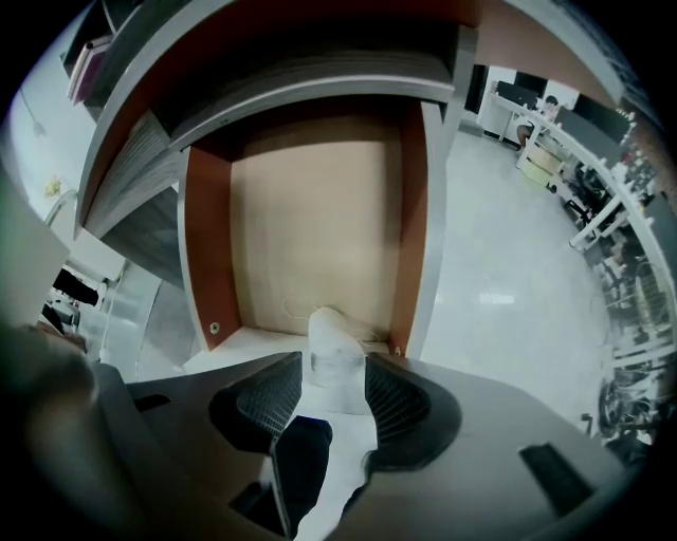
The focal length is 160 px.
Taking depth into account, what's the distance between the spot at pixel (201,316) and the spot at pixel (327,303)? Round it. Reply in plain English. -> Just about 12 centimetres.
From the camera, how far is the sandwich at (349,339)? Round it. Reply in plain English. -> I don't see any sandwich in this image.
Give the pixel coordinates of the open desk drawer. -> (199,255)
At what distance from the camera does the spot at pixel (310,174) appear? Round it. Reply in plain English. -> I'd say 13 centimetres.
